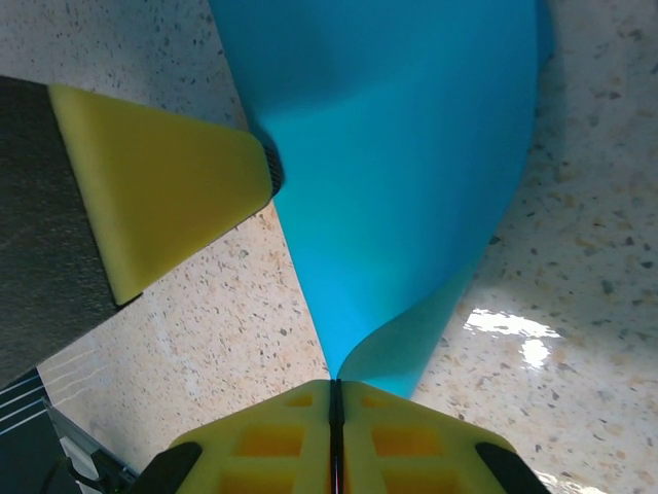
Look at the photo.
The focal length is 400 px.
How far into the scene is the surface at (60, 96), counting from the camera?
6.0 cm
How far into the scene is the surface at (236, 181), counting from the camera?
8.9 cm
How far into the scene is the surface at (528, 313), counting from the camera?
10.1 cm
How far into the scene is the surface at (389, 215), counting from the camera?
11.6 cm
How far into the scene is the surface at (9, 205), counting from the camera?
6.2 cm
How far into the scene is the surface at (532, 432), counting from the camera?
11.1 cm
